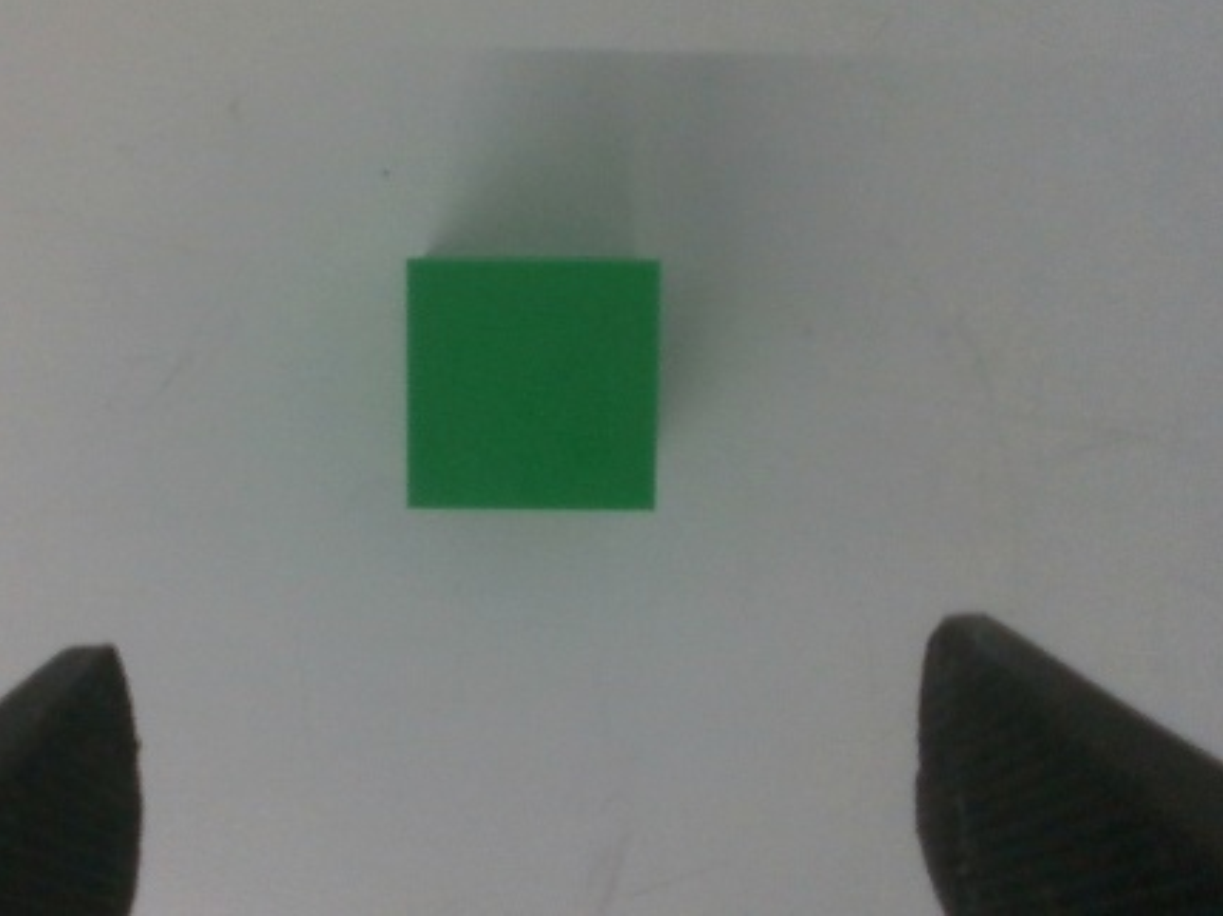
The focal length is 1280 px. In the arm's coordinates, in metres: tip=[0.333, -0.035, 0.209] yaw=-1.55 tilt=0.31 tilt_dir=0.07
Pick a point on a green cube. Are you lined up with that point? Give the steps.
Green cube: at (536, 382)
Spot straight below the gripper: (539, 507)
Offset right in the image ~ 0.000 m
Offset up in the image ~ 0.024 m
Image right, in the arm's axes = (cos(yaw), sin(yaw)) = (cos(-1.55), sin(-1.55)) = (0.021, -1.000)
Image up, in the arm's axes = (-sin(yaw), cos(yaw)) = (1.000, 0.021)
Move = offset right * image right + offset up * image up = 0.000 * (0.021, -1.000) + 0.024 * (1.000, 0.021) = (0.024, 0.001) m
Goal = tip + move = (0.333, -0.035) + (0.024, 0.001) = (0.357, -0.034) m
Length of the move = sqrt(0.024**2 + 0.001**2) = 0.024 m
Lined up (within 0.02 m)? 0.024 >= 0.02, so no
